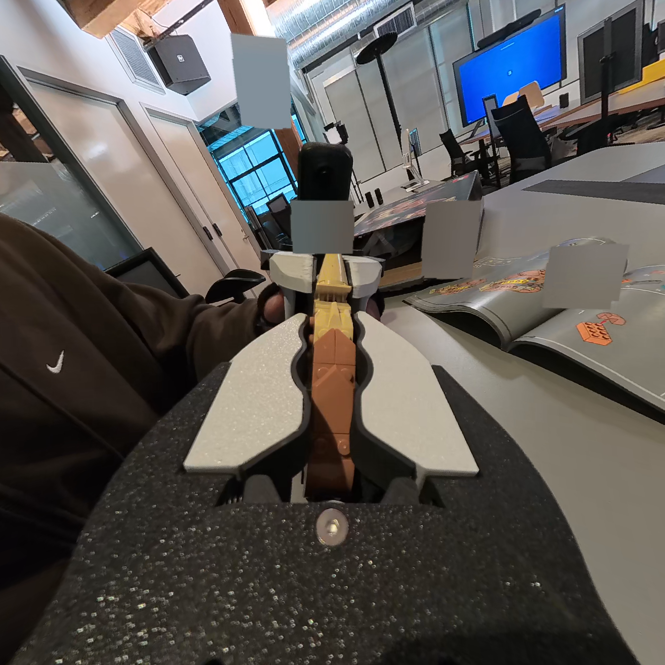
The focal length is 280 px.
**So how far away from us is the grey table @ (554, 436) in this picture?
1. 6 in
2. 13 in**
1. 6 in

**So how far away from us is the open instruction booklet @ (561, 323) in this picture?
1. 13 in
2. 8 in**
2. 8 in

**So how far away from us is the lego build @ (333, 388) in this picture?
1. 18 in
2. 4 in
3. 8 in**
2. 4 in

**So how far away from us is the surface at (408, 423) in this picture?
1. 2 in
2. 3 in**
2. 3 in

**So how far away from us is the surface at (79, 480) in this picture?
1. 14 in
2. 9 in**
2. 9 in

